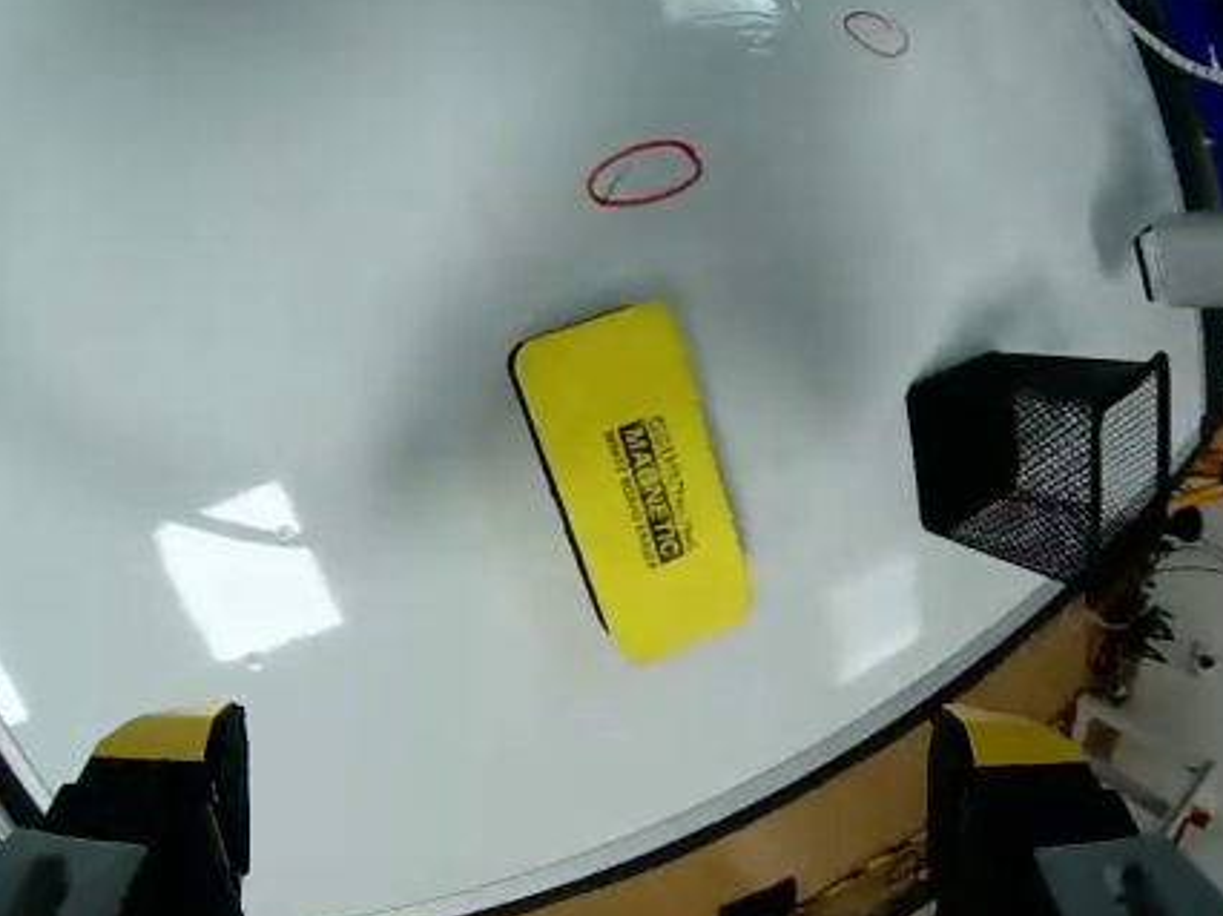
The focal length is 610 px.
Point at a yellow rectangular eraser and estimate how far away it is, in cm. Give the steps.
Pixel: (610, 391)
Opposite edges: (560, 510), (713, 459)
Span in pixels = sqrt((713 - 560)**2 + (510 - 459)**2) = 161 px
Real span ~ 4.9 cm
Depth = focal length * real span / span in pixels = 610 * 4.9 / 161 = 18.6 cm
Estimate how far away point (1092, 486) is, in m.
0.147
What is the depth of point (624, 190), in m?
0.191
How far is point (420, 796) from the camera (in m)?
0.207
